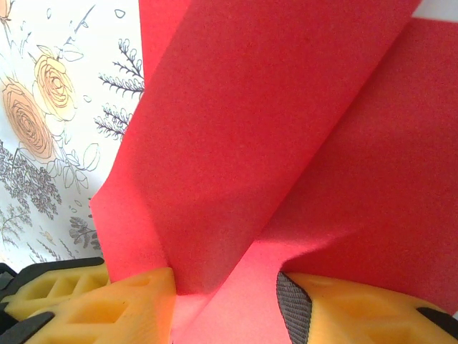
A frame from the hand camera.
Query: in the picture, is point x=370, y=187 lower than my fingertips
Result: no
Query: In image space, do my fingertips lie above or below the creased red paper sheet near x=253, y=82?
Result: below
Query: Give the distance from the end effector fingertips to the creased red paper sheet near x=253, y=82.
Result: 6.4 cm
